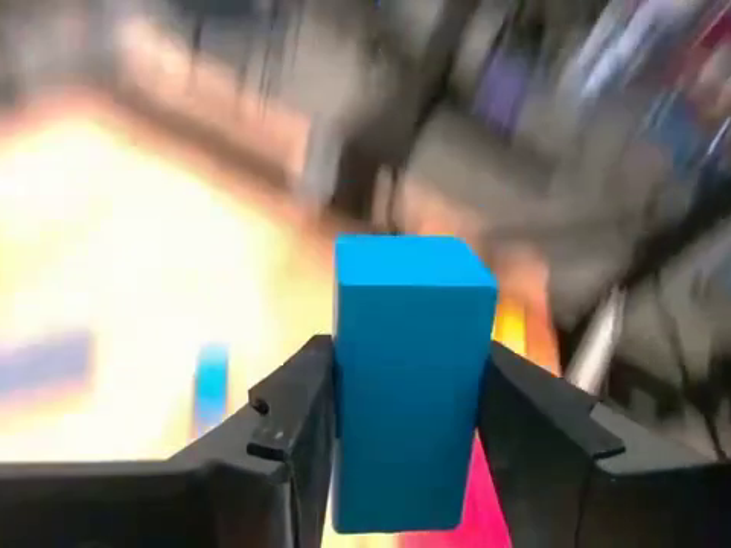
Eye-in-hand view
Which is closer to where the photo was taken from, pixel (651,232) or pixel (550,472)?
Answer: Pixel (550,472) is nearer.
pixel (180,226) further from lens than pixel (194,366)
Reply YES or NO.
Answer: YES
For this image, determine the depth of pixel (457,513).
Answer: Depth: 10.6 centimeters.
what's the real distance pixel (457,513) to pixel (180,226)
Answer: Roughly 48.7 centimeters in a straight line.
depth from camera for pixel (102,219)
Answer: That's 48.5 centimeters.
